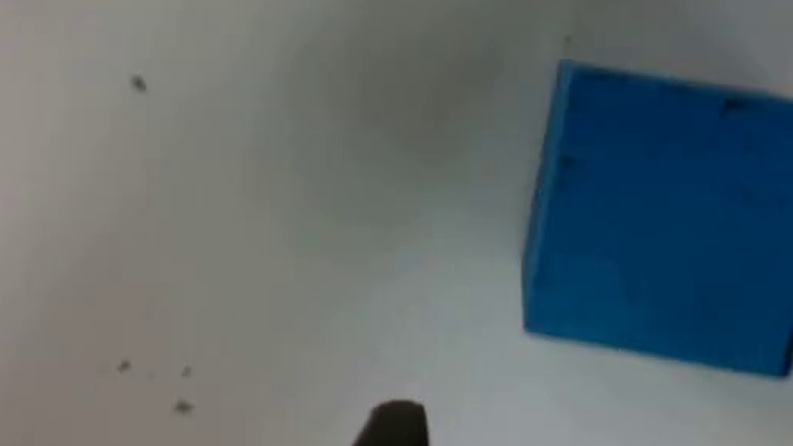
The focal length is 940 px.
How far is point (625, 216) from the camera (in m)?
0.174
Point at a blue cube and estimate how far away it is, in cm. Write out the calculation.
Position in the image: (681, 205)
Edges: (656, 355), (706, 86)
Span in the image = sqrt((706 - 656)^2 + (355 - 86)^2) = 274 px
Physical span ≈ 5.0 cm
Distance = focal length * physical span / span in the image = 940 * 5.0 / 274 = 17.2 cm
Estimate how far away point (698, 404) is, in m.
0.225
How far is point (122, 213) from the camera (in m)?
0.226
